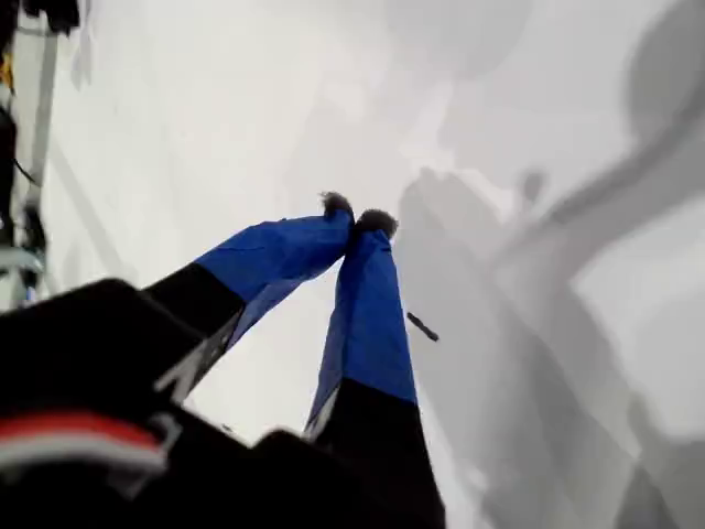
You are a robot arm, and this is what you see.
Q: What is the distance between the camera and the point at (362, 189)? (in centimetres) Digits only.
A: 19.0
